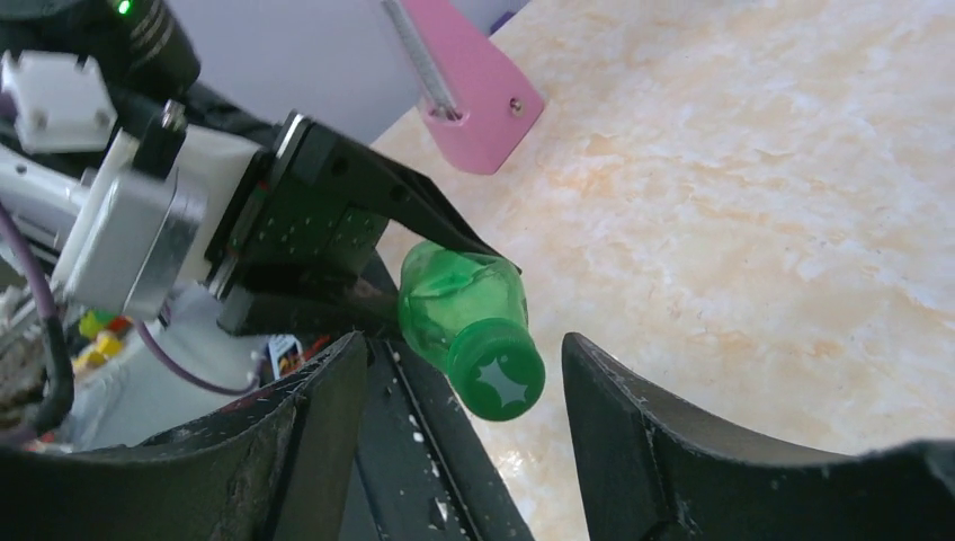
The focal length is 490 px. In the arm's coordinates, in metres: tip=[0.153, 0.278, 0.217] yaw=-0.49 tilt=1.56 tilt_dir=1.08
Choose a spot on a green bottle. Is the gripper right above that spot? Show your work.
Green bottle: at (462, 303)
Spot straight below the gripper: (478, 353)
Offset right in the picture ≈ -0.013 m
Offset up in the picture ≈ 0.031 m
Picture right, in the arm's axes = (cos(yaw), sin(yaw)) = (cos(-0.49), sin(-0.49)) = (0.882, -0.471)
Picture up, in the arm's axes = (-sin(yaw), cos(yaw)) = (0.471, 0.882)
Move = offset right × picture right + offset up × picture up = -0.013 × (0.882, -0.471) + 0.031 × (0.471, 0.882) = (0.003, 0.033) m
Target = tip + move = (0.153, 0.278) + (0.003, 0.033) = (0.156, 0.311) m
Distance to move = √(0.003² + 0.033²) = 0.033 m
Lined up (within 0.02 m)? 0.033 ≥ 0.02, so no
